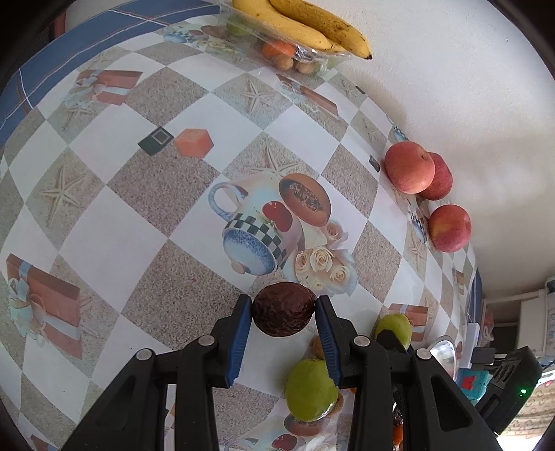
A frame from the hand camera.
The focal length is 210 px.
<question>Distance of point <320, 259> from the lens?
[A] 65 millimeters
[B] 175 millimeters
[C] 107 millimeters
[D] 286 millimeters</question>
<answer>B</answer>
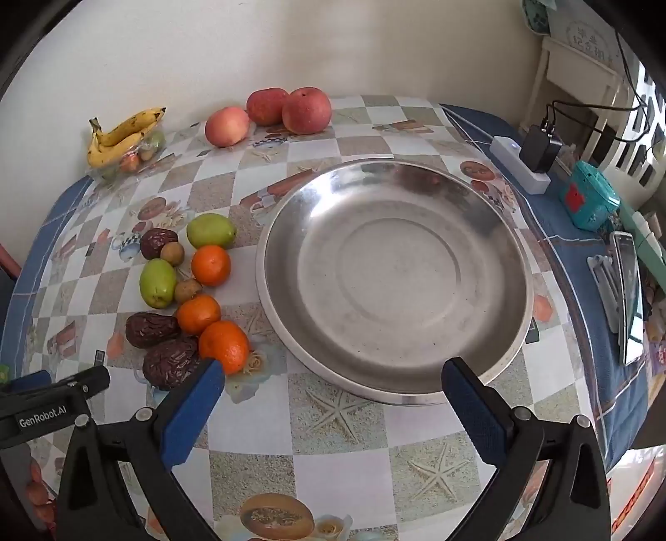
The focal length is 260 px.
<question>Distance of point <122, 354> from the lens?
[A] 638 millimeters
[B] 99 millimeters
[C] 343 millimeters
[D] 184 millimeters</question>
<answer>D</answer>
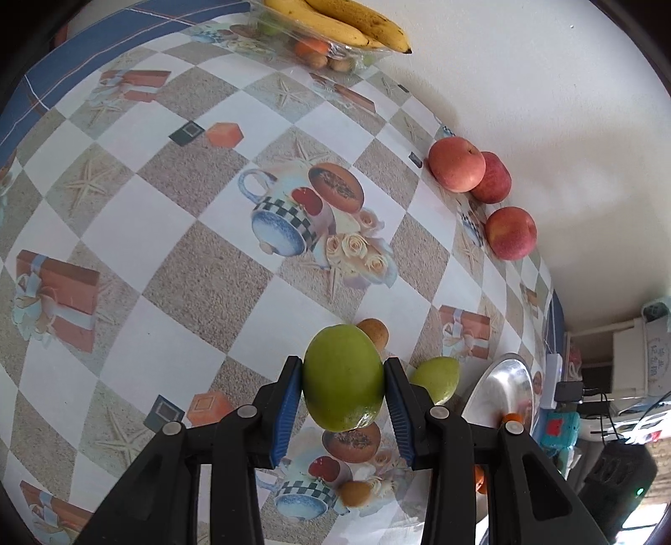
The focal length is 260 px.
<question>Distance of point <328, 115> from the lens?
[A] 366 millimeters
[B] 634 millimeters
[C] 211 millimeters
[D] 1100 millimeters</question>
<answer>C</answer>
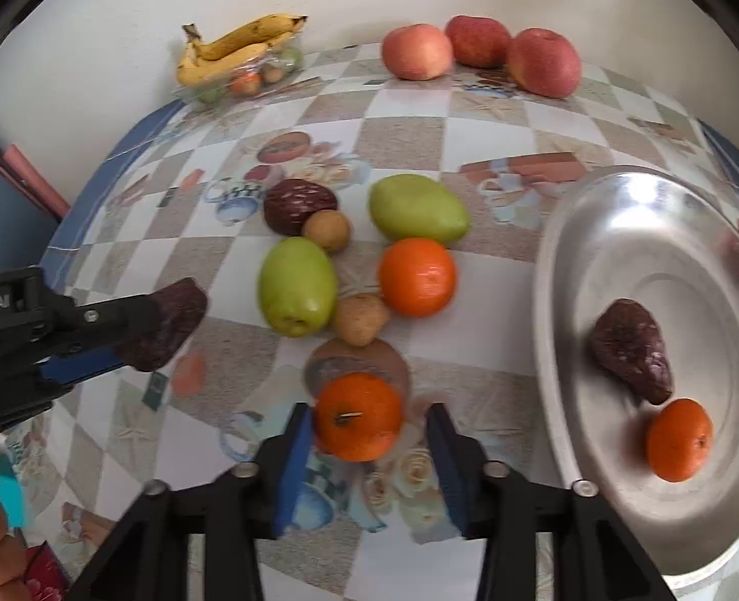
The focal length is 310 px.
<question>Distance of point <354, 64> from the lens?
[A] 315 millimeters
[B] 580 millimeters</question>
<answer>A</answer>
